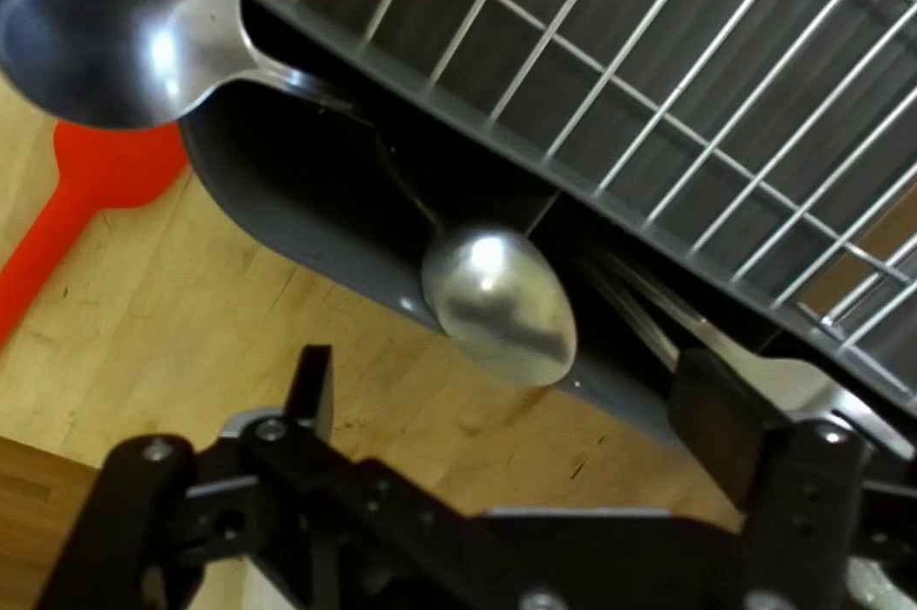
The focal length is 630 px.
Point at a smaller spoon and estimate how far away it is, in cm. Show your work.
Pixel: (501, 308)
Endpoints: (424, 296), (501, 225)
Apparent span = sqrt((501 - 424)**2 + (296 - 225)**2) = 105 px
Physical span ~ 2.9 cm
Depth = focal length * physical span / apparent span = 630 * 2.9 / 105 = 17.4 cm
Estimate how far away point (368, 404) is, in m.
0.399
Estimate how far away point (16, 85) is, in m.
0.099
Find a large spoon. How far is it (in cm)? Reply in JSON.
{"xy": [117, 58], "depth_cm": 11.5}
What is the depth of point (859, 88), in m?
0.275
